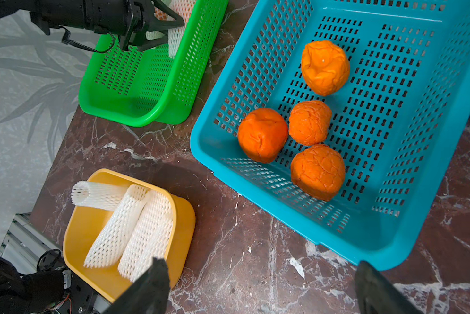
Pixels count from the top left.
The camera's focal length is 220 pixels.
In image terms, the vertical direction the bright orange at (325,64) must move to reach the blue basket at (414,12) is up.
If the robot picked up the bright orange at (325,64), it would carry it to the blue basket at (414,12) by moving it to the right in the frame.
